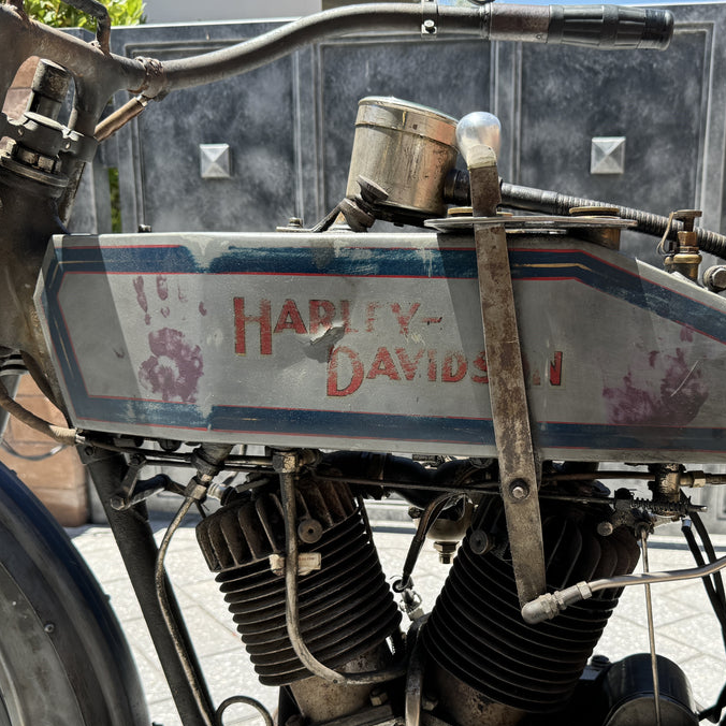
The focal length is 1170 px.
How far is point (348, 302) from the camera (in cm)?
78.0
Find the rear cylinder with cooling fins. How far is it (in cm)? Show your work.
Position in the image: (496, 611)
Edge pixels: (464, 681), (598, 517)
Size in the image = √((598 − 464)² + (681 − 517)²) = 212 px
True size ≈ 16.3 cm
Distance = focal length × true size / size in the image = 1170 × 16.3 / 212 = 90.0 cm
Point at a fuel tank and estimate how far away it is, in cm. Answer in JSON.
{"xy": [426, 350], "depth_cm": 78.1}
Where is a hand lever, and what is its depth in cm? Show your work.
Position in the image: (503, 360)
Edge pixels: (475, 113), (531, 596)
Size in the image = √((531 − 475)² + (596 − 113)²) = 486 px
True size ≈ 31.9 cm
Distance = focal length × true size / size in the image = 1170 × 31.9 / 486 = 76.8 cm
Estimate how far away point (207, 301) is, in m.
0.793
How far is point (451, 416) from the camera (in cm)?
78.8
